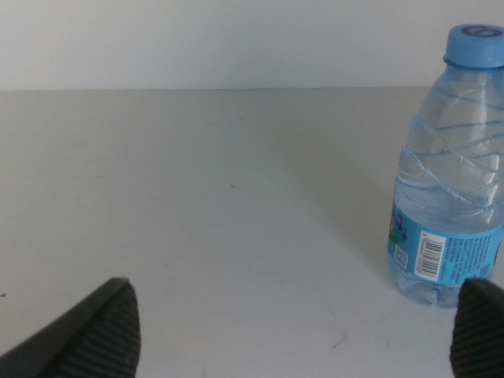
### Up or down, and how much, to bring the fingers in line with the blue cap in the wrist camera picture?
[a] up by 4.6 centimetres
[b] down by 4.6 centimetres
a

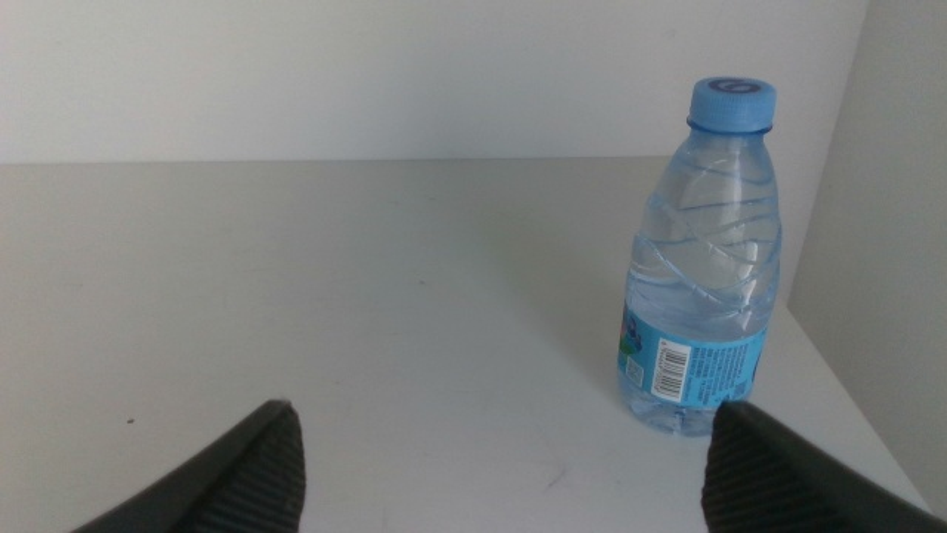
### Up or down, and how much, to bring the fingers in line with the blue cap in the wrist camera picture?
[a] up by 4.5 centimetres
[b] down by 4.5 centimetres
a

